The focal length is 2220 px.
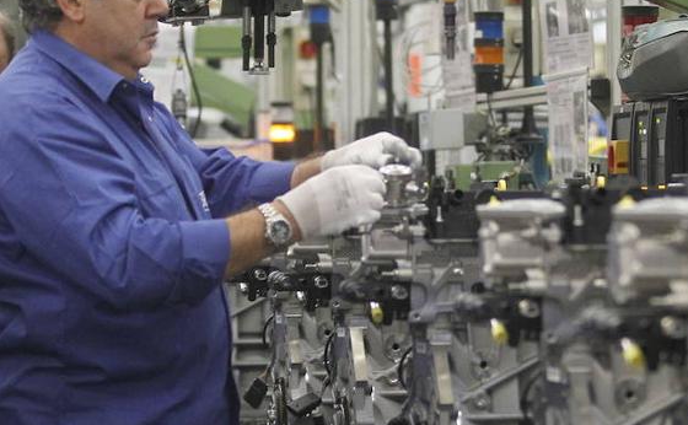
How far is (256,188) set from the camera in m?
4.72

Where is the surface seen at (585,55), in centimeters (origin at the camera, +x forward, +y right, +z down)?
(661, 72, -47)

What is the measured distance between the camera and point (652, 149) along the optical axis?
5.23 meters

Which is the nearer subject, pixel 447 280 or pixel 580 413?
pixel 580 413

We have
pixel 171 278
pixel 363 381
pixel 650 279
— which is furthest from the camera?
pixel 363 381

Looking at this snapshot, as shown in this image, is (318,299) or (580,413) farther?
(318,299)

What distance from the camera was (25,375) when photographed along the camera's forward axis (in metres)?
4.06

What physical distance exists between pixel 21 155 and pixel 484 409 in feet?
3.29

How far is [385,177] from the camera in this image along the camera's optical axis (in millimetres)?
4343

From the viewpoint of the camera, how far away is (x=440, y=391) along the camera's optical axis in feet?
13.9

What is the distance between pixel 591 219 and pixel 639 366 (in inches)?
12.2

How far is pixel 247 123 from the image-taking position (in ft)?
43.3

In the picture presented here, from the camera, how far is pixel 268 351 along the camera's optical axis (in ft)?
21.5

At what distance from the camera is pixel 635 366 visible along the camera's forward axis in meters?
3.37

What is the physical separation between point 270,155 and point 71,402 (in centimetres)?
445

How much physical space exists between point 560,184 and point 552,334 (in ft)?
4.96

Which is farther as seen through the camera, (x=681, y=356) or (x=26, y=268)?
(x=26, y=268)

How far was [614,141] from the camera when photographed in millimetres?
5483

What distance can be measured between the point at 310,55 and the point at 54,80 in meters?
7.71

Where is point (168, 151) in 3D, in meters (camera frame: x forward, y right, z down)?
(4.34, -0.34, -0.12)

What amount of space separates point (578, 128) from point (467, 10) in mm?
1681

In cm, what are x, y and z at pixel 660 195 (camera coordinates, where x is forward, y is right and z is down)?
(366, 52, -3)

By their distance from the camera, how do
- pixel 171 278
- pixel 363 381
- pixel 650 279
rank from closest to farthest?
pixel 650 279 < pixel 171 278 < pixel 363 381
